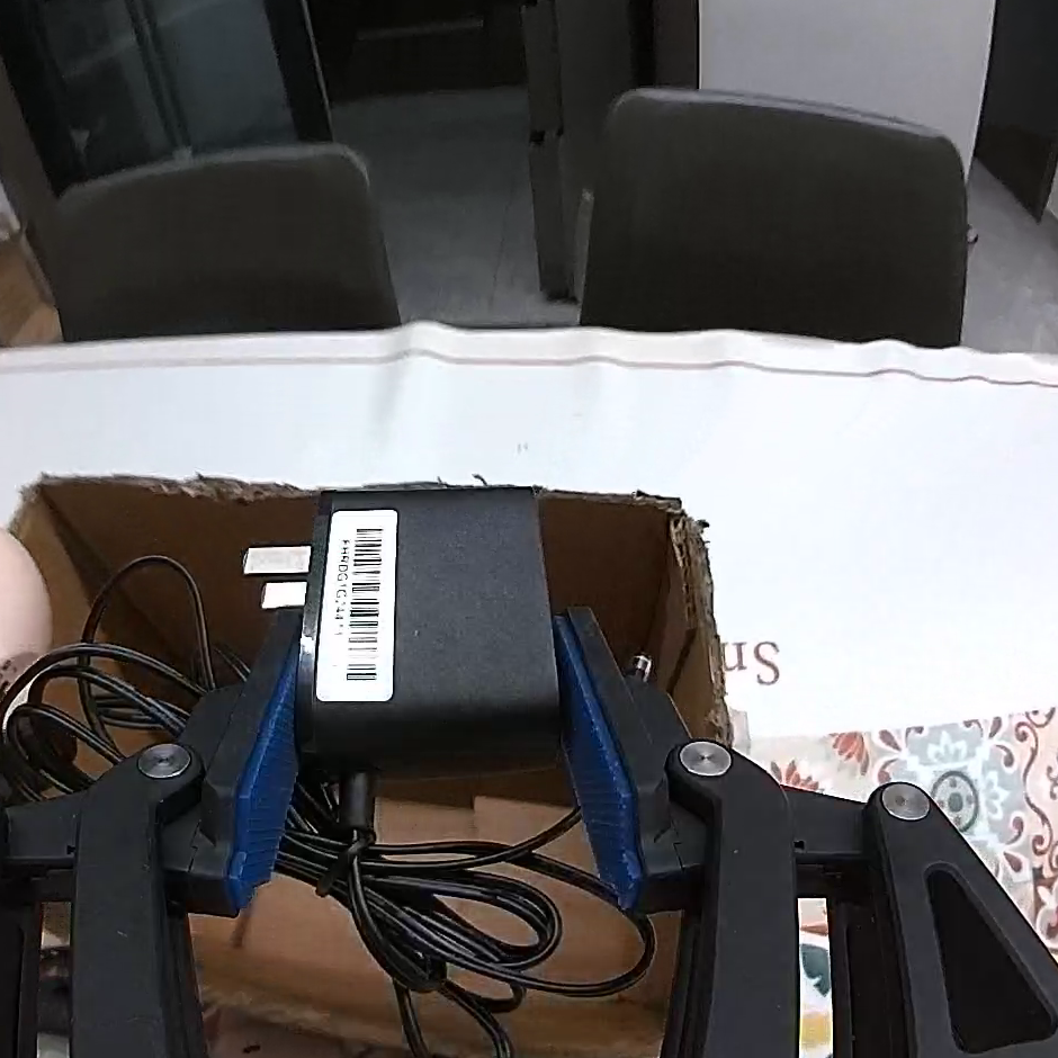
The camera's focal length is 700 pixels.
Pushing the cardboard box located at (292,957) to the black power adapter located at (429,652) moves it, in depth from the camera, closer
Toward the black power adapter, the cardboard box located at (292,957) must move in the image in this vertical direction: up.
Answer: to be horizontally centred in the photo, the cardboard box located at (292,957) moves right.
